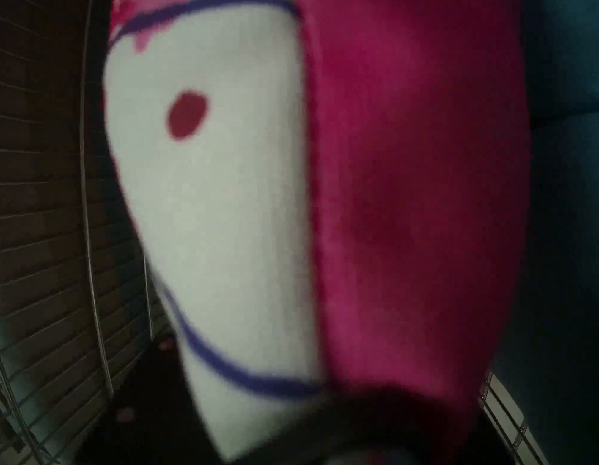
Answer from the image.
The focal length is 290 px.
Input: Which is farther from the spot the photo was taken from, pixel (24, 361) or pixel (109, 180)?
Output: pixel (109, 180)
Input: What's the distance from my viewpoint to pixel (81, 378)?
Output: 205 millimeters
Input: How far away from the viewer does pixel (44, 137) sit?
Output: 164 millimeters
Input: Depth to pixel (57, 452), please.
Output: 168 millimeters
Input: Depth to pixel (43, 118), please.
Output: 161 millimeters
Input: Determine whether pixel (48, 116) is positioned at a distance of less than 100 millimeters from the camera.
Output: no
